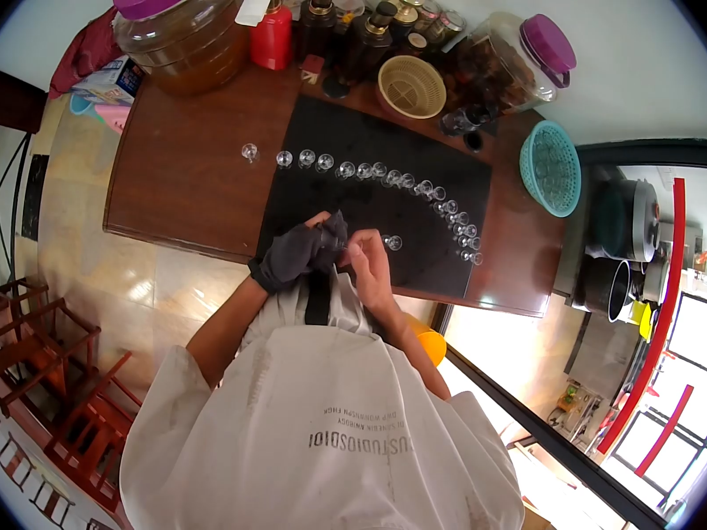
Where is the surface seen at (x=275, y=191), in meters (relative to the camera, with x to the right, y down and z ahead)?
(-0.164, -0.154, 0.540)

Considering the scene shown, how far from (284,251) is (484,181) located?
1.959ft

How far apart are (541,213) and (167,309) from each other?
1.765m

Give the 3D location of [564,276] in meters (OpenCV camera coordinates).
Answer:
(0.777, 0.042, 0.779)

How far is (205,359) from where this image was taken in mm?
309

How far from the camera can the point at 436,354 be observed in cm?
119.7

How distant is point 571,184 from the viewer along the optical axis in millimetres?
652

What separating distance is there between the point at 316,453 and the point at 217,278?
1.286 m

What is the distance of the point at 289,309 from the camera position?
368mm

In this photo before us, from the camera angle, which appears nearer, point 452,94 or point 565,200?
point 452,94

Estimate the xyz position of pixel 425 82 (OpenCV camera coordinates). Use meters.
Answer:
(0.180, -0.445, 0.540)

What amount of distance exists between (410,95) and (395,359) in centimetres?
59.2

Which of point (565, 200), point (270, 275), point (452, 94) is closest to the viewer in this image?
point (270, 275)

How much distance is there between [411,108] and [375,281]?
457 mm

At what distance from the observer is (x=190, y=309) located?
125.5 centimetres

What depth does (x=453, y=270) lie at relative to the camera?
67.3cm

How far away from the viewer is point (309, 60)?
0.433m

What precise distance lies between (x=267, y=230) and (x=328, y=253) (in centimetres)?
23.4

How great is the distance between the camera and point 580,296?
0.756 m

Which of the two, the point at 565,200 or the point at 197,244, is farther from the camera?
the point at 565,200

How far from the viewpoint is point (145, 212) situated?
0.476 m

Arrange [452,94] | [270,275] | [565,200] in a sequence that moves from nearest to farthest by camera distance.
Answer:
[270,275] → [452,94] → [565,200]
